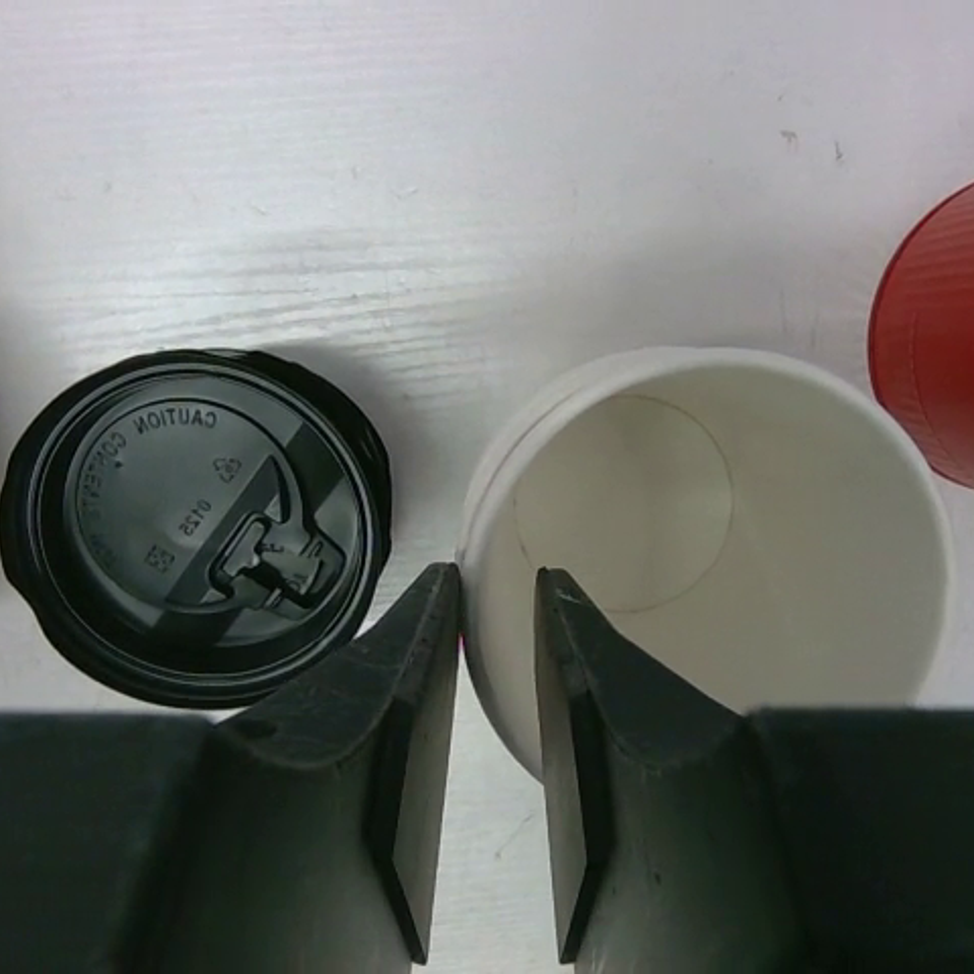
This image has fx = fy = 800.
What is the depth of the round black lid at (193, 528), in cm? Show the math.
Actual size ≈ 9.5 cm
Opposite edges: (1, 528), (388, 528)
Size in pixels = 388 − 1 = 387 px
Distance from the camera = focal length × actual size / size in pixels = 800 × 9.5 / 387 = 19.6 cm
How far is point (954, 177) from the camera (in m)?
0.253
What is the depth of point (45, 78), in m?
0.244
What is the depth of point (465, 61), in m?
0.245
